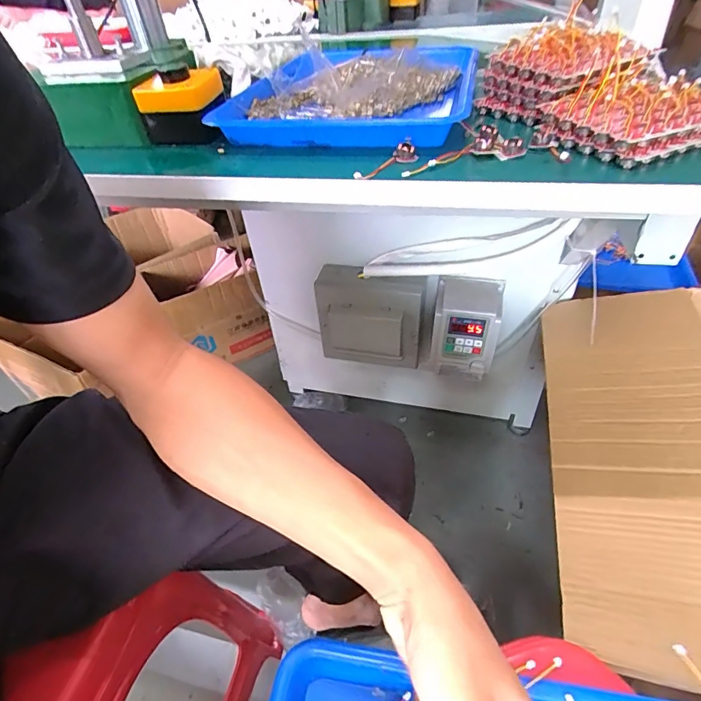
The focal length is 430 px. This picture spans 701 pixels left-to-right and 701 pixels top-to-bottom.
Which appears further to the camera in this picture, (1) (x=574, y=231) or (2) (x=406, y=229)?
(2) (x=406, y=229)

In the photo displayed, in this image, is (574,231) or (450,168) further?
(574,231)

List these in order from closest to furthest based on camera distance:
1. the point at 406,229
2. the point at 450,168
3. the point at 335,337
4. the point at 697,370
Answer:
1. the point at 450,168
2. the point at 697,370
3. the point at 406,229
4. the point at 335,337

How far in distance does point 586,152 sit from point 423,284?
418 mm

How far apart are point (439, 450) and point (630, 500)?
582 millimetres

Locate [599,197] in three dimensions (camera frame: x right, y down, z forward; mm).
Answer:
(179, -110, 306)

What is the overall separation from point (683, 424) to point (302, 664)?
0.482 m

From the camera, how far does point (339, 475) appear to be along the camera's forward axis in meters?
0.275

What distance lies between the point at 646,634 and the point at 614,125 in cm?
41.7

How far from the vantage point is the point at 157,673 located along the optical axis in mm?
717

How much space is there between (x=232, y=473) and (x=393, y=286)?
524 millimetres

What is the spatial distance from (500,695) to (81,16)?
0.670 m

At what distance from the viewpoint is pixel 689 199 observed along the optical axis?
29.5cm

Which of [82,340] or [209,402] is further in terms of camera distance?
[209,402]

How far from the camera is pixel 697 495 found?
433 millimetres

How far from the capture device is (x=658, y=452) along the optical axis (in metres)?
0.482

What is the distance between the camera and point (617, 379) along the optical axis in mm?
575

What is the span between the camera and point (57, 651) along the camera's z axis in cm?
35.2

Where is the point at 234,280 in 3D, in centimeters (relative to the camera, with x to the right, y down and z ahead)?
(-30.4, -18.4, 111.6)

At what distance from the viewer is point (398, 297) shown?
0.729 meters

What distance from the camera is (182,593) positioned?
49.3 centimetres

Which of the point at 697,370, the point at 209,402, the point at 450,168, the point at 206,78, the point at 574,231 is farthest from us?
the point at 574,231

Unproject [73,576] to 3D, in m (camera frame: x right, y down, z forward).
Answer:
(-0.203, 0.166, 0.313)
